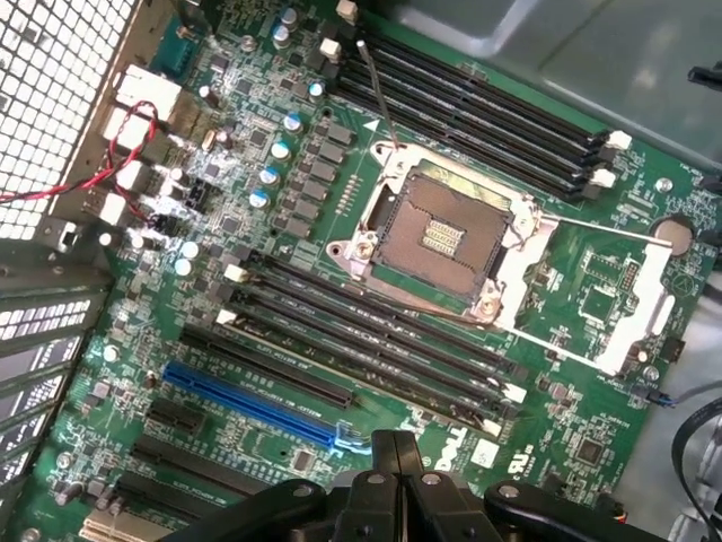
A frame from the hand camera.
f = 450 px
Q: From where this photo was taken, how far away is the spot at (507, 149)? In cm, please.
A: The camera is 23.0 centimeters from the spot at (507, 149).
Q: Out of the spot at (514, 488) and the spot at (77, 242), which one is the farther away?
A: The spot at (77, 242) is the farther one.
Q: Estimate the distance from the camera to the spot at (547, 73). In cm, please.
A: 22.1 centimeters, roughly.
